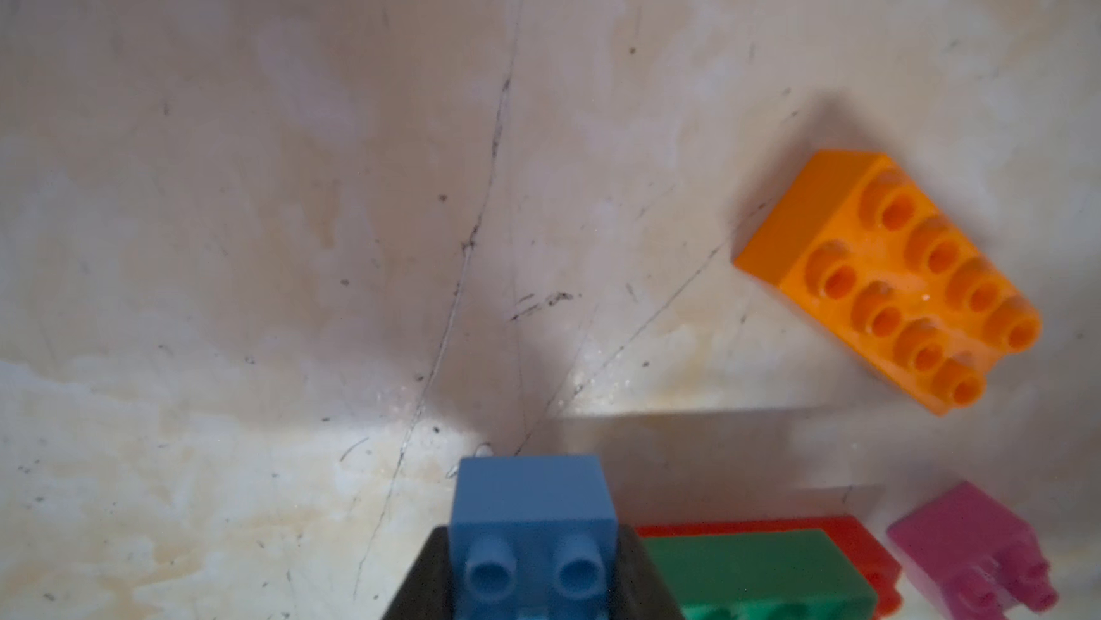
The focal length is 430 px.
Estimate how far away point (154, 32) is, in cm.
8.1
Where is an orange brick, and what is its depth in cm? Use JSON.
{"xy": [858, 246], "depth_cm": 9.1}
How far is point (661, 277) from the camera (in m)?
0.108
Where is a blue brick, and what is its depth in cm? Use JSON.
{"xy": [533, 513], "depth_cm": 8.5}
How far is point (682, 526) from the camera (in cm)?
13.6
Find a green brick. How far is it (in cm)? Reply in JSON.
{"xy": [777, 603], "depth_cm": 10.4}
